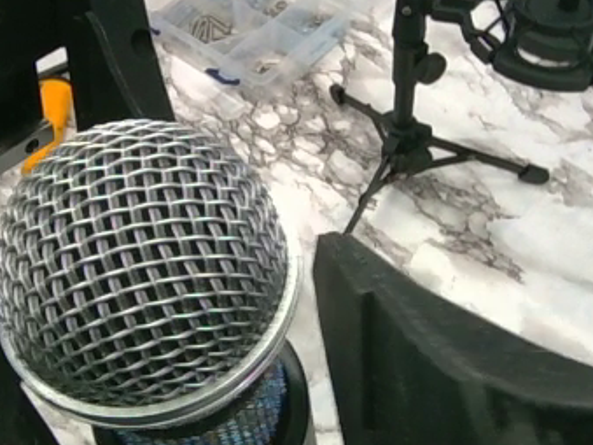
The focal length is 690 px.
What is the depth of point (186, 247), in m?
0.11
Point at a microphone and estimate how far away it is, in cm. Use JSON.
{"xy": [147, 260], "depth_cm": 10.8}
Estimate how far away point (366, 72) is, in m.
0.66
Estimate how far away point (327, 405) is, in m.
0.47
